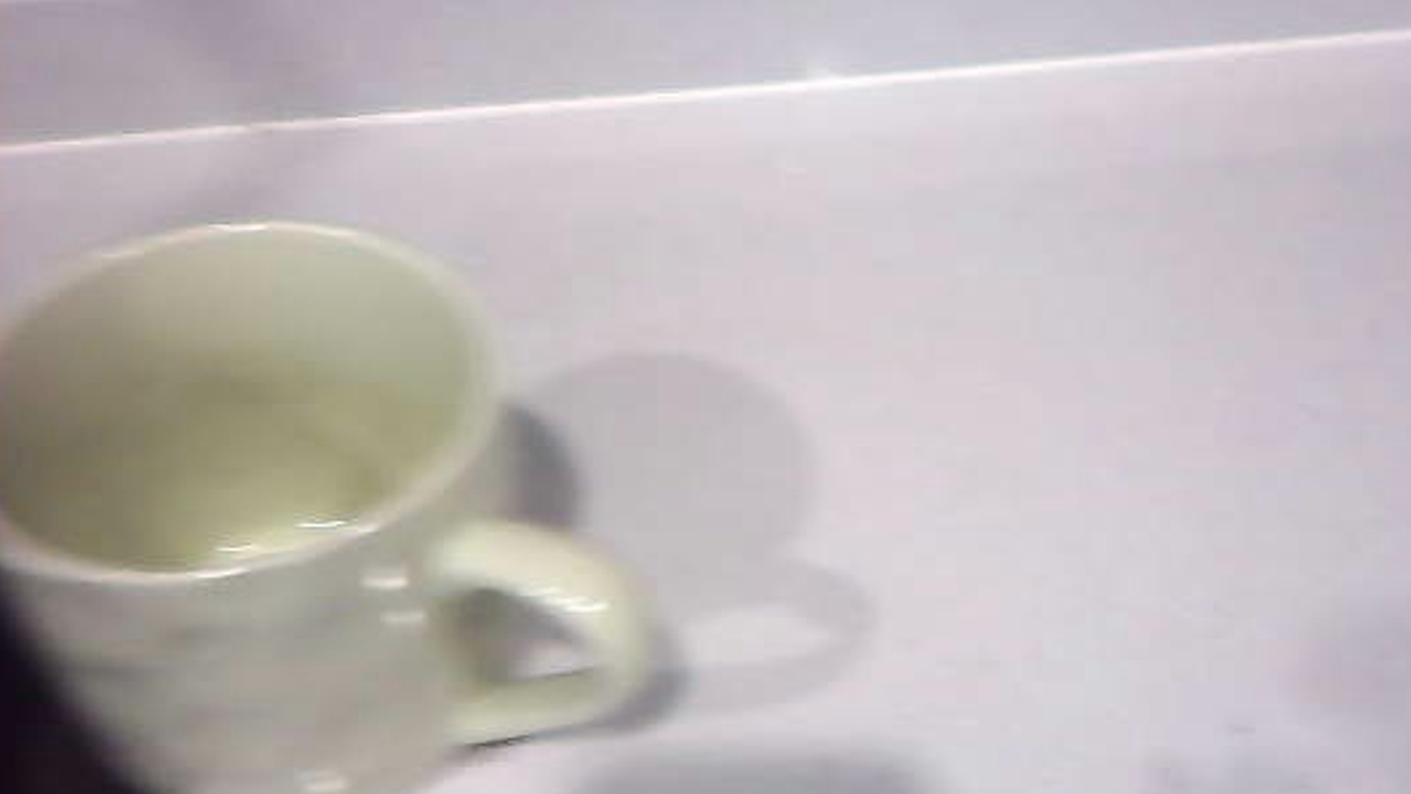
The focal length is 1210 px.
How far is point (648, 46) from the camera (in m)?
0.44
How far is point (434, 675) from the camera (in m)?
0.23
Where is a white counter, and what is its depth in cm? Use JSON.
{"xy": [1227, 439], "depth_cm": 34.9}
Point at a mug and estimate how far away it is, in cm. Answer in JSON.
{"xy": [239, 517], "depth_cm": 28.6}
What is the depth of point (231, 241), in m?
0.24
